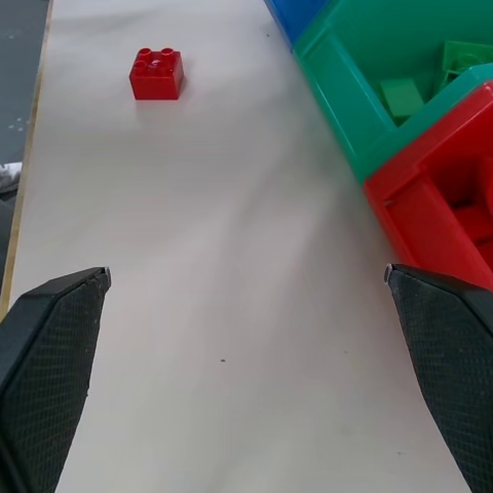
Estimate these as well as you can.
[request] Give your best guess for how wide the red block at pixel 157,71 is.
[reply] Approximately 1.5 in.
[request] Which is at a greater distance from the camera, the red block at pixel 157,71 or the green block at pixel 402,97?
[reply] The red block.
